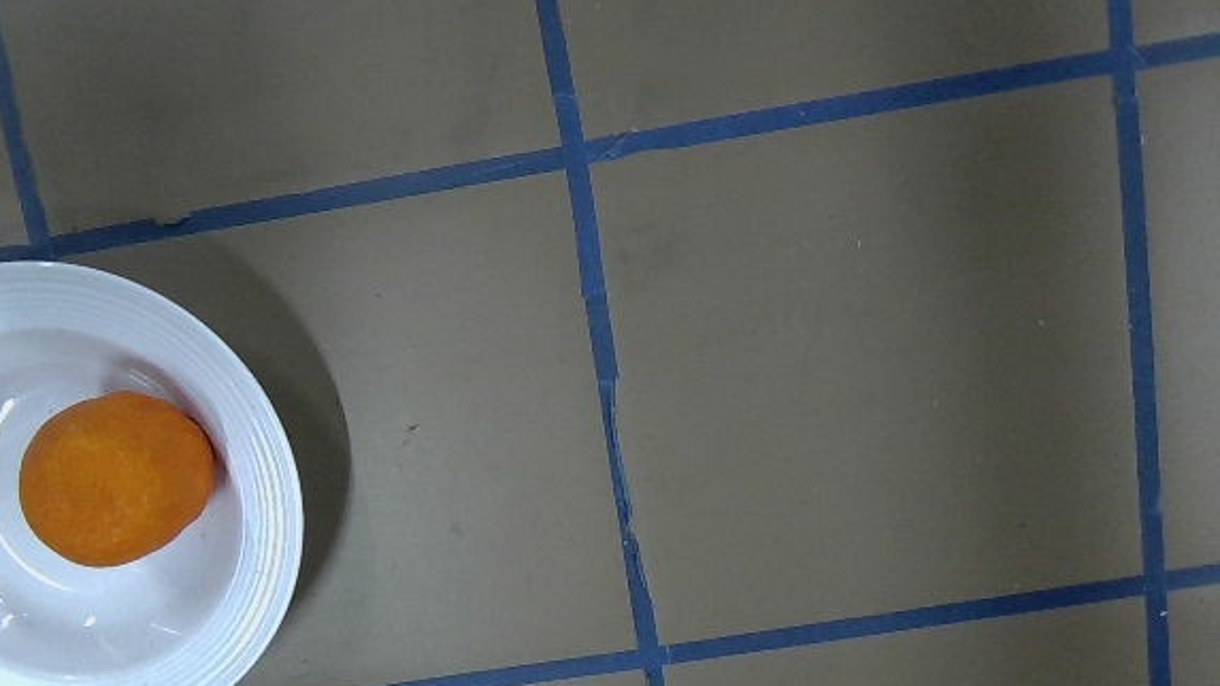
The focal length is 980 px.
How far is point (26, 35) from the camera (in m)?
0.433
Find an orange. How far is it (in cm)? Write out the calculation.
Pixel: (120, 469)
Endpoints: (79, 402), (153, 551)
Size in the image = √((153 − 79)² + (551 − 402)²) = 166 px
Physical size ≈ 6.9 cm
Distance from the camera = focal length × physical size / size in the image = 980 × 6.9 / 166 = 40.7 cm
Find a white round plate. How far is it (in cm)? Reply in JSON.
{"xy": [43, 646], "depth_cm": 46.4}
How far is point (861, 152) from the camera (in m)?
0.433
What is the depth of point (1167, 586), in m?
0.463
